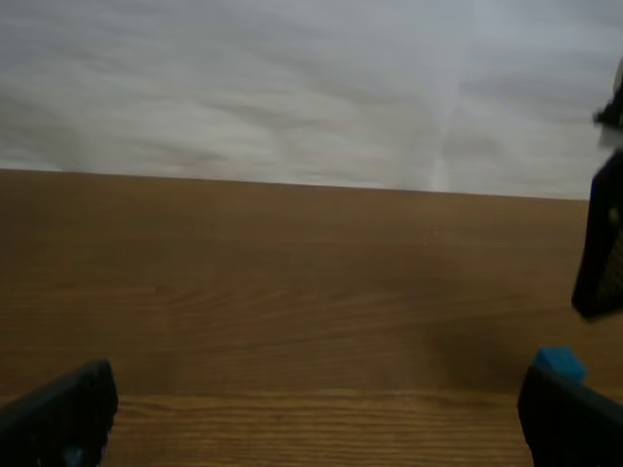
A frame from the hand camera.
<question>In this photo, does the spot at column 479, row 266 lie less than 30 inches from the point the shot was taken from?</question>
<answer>yes</answer>
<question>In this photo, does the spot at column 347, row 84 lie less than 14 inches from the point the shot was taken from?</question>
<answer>no</answer>
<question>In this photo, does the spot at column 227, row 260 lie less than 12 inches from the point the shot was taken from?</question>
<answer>no</answer>
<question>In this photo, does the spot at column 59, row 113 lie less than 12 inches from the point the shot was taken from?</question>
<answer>no</answer>
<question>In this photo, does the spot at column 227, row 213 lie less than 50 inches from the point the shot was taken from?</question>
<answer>yes</answer>
